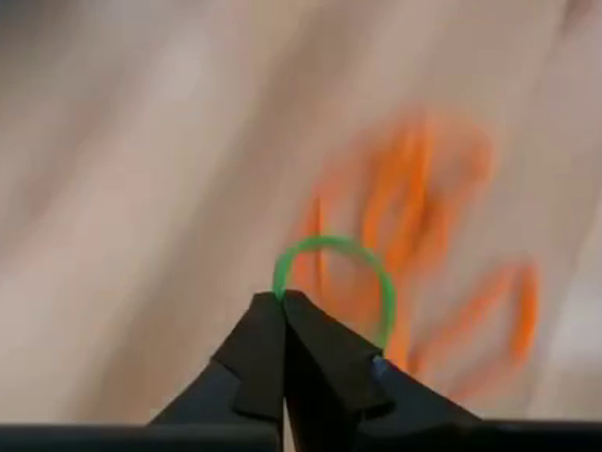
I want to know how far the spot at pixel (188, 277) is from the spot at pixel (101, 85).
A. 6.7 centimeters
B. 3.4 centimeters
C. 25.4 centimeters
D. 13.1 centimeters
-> A. 6.7 centimeters
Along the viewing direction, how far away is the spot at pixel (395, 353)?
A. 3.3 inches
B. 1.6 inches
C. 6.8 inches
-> C. 6.8 inches
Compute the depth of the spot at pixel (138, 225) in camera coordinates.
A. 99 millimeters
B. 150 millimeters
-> B. 150 millimeters
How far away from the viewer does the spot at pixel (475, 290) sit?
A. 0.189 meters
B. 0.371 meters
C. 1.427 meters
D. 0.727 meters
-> A. 0.189 meters
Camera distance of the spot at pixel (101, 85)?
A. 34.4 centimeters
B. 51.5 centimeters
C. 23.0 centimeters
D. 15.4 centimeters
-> D. 15.4 centimeters
